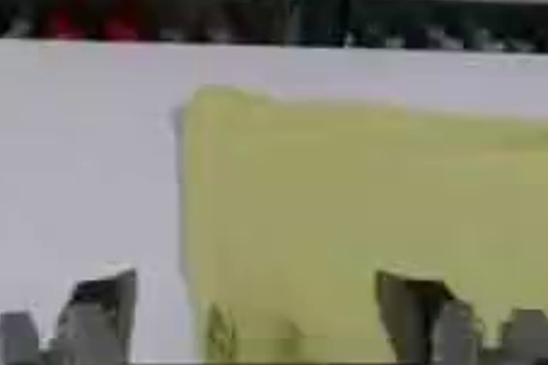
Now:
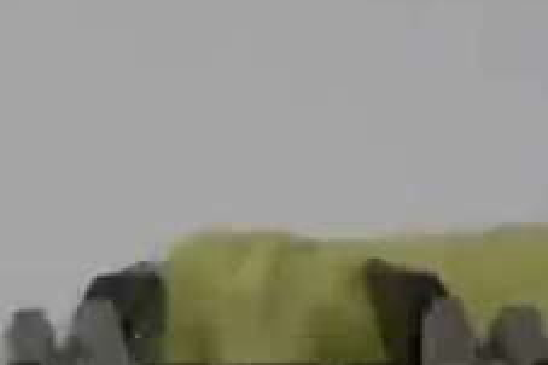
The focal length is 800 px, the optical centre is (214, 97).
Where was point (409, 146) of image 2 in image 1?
[110, 201]
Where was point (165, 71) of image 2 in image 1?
out of view
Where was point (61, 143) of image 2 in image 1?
out of view
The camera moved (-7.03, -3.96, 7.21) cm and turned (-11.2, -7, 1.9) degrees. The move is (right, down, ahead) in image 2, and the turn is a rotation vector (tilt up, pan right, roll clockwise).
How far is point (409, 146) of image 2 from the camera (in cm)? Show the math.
Match in image 1: (110, 201)
Lens distortion: small
Without the rotation = (110, 201) rotated by (11.2, 7, -1.9) degrees = (210, 45)
Disparity in x = 210 - 409 = -199 px
Pixels from centre = 210 - 214 = -4 px
Depth = (focal length * move right - pixels from centre * move ahead) / disparity = (800 * (-7.03) - (-4) * 7.21) / (-199) = (-5624 - (-28.84)) / (-199) = -5595.16 / (-199) = 28.1 cm
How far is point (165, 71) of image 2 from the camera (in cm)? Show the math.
Match in image 1: out of view, so can't triangulate
Estimated depth ≈ 32.2 cm
